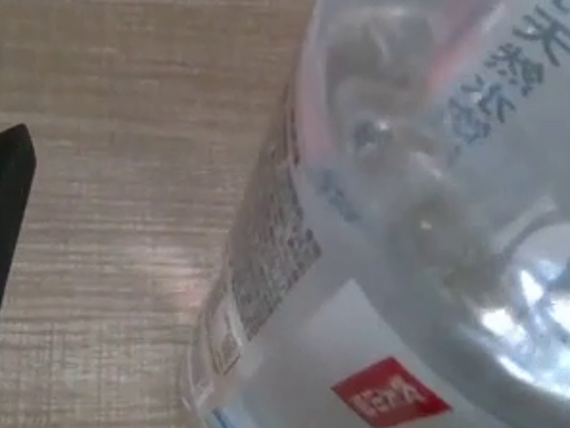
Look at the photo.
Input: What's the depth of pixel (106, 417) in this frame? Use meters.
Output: 0.177
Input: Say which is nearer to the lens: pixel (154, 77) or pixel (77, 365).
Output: pixel (77, 365)
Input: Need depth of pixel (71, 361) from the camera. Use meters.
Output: 0.180
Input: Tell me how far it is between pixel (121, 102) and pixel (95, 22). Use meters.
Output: 0.036
